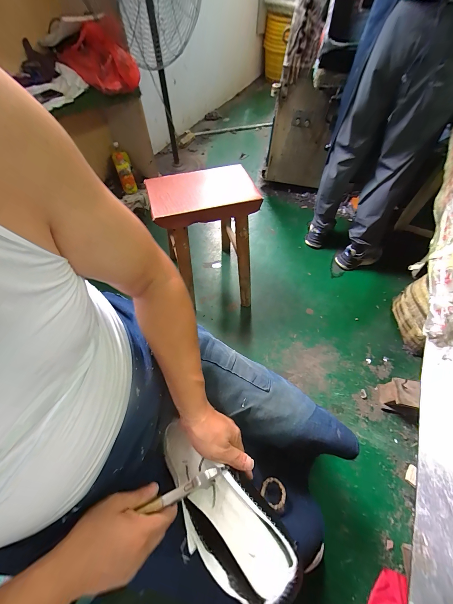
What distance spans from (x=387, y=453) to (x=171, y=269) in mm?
1025

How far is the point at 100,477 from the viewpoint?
29.7cm

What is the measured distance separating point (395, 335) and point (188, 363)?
1138 mm

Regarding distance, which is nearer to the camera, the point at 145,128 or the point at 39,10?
the point at 39,10

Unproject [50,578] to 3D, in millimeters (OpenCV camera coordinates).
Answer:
(-175, 274, 237)

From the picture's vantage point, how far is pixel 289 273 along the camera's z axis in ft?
4.294

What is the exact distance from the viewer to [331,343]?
107.0 centimetres

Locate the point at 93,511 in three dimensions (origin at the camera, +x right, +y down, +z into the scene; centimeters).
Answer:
(-15.8, 24.8, 28.3)

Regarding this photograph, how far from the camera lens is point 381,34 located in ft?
2.516

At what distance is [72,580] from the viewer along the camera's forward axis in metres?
0.243

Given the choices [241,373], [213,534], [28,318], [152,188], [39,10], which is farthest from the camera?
[39,10]

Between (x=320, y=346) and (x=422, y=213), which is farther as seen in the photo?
(x=422, y=213)

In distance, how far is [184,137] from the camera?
2027 millimetres

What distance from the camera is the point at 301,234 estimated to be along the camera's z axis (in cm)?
143.7

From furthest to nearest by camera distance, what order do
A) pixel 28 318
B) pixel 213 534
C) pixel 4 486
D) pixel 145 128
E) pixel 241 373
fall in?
pixel 145 128, pixel 241 373, pixel 213 534, pixel 4 486, pixel 28 318

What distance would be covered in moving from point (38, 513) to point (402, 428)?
1.119 metres

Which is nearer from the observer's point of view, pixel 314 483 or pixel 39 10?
pixel 314 483

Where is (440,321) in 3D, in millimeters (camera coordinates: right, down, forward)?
(340, 31, 377)

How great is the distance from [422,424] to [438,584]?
0.145 metres

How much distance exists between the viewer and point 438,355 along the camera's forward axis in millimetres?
346

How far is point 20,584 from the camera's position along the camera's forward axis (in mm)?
233

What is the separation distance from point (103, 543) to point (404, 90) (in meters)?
1.338

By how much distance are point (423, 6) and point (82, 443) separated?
4.363ft
